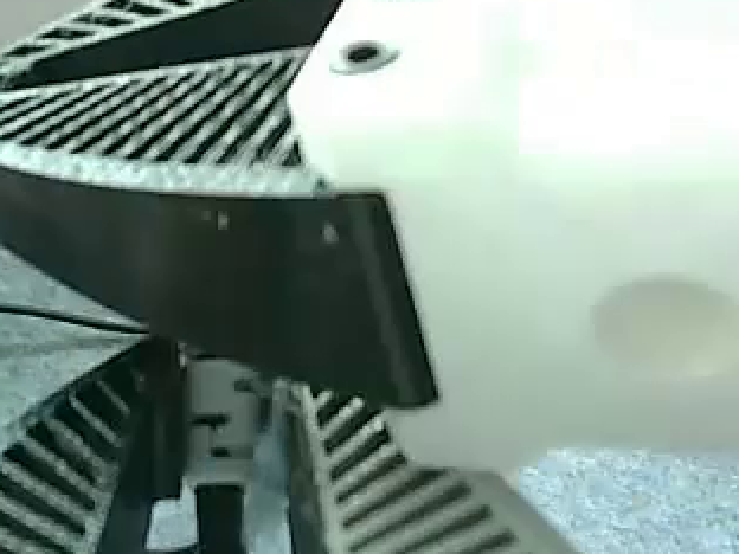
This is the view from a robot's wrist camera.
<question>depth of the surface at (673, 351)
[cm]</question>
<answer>The z-distance from the camera to the surface at (673, 351) is 8.5 centimetres.</answer>
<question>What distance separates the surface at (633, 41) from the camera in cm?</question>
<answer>The picture puts the surface at (633, 41) at a depth of 8.4 centimetres.</answer>
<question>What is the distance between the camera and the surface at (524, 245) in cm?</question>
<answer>The depth of the surface at (524, 245) is 8.3 centimetres.</answer>
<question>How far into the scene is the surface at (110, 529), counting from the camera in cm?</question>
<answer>In camera coordinates, the surface at (110, 529) has a depth of 9.9 centimetres.</answer>
